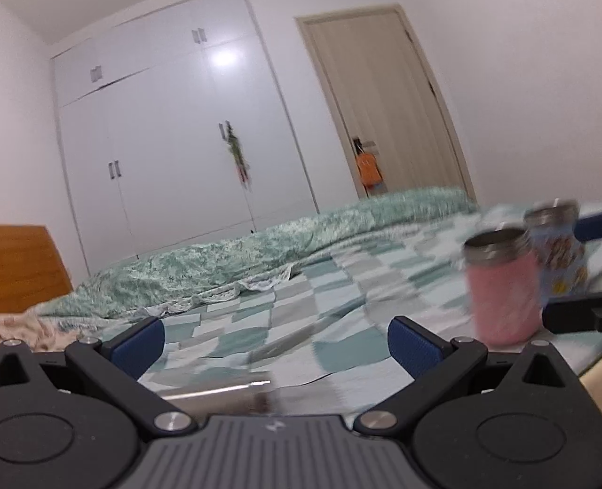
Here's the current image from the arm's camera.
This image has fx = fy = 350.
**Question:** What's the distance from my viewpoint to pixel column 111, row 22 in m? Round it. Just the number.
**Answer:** 2.13

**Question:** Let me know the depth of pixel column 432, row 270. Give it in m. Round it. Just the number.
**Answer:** 0.70

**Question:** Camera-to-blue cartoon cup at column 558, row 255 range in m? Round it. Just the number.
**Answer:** 0.32

